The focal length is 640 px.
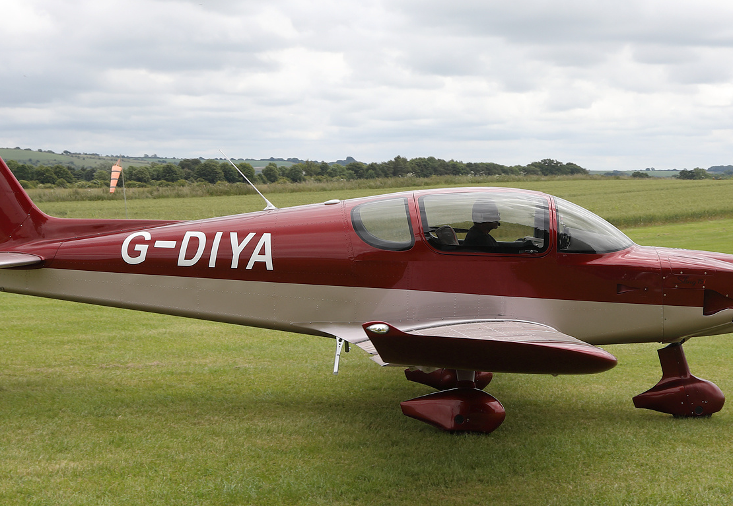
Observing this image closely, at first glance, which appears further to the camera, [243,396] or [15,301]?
[15,301]

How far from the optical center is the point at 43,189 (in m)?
43.8

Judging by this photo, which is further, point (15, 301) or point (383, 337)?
point (15, 301)

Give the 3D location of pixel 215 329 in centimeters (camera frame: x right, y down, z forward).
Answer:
(-271, 138, 1131)

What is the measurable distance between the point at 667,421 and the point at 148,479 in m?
4.99

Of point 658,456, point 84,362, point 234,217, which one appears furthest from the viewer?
point 84,362

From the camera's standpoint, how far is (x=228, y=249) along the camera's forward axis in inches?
255

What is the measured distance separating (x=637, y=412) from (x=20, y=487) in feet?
19.4

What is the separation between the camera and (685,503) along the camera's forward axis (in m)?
4.71

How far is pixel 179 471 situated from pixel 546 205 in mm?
4149

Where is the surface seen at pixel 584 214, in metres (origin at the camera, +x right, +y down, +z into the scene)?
(2.16, -0.38, 6.45)

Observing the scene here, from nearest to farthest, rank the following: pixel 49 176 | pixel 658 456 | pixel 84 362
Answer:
1. pixel 658 456
2. pixel 84 362
3. pixel 49 176

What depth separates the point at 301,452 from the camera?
5.55 m

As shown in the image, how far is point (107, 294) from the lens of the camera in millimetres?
6655

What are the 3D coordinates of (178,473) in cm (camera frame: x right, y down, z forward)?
(-150, 176, 500)

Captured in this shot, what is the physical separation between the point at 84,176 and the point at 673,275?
202 ft

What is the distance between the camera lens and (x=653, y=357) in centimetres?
949

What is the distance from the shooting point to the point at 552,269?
20.2 feet

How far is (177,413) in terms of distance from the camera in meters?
6.56

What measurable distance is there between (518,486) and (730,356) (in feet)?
19.3

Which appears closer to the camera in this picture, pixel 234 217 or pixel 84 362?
pixel 234 217

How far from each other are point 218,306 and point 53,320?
685 centimetres

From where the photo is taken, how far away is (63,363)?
8625 millimetres
